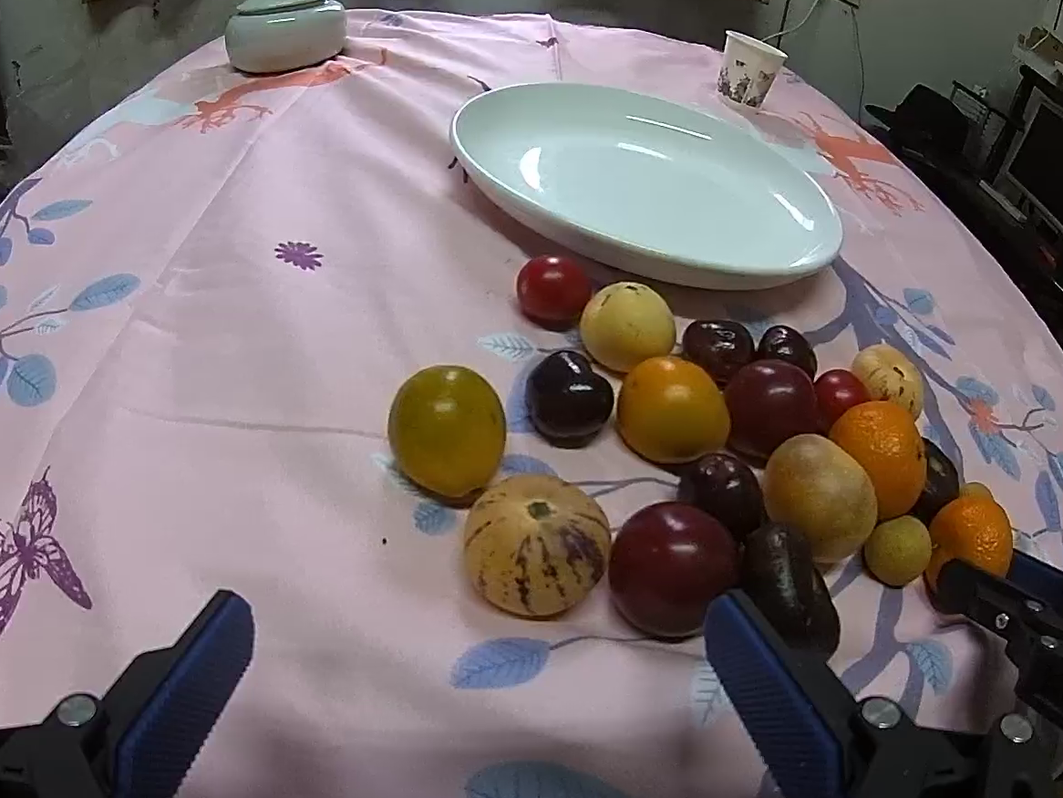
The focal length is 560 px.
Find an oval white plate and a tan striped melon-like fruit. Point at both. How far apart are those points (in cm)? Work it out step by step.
Oval white plate: pixel (646, 186), depth ~ 33.0 cm
Tan striped melon-like fruit: pixel (534, 544), depth ~ 14.5 cm
Difference in the image plane ~ 21.4 cm
Depth difference = 33.0 - 14.5 = 18.5 cm
Straight-line distance = sqrt(difference in the image plane**2 + depth difference**2) = sqrt(21.4**2 + 18.5**2) = 28.3 cm
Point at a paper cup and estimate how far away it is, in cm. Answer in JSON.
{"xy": [748, 67], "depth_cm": 45.0}
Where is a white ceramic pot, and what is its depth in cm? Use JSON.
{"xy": [282, 29], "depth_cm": 44.3}
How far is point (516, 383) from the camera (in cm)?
22.1
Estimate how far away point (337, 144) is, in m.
0.353
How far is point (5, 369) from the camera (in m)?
0.203
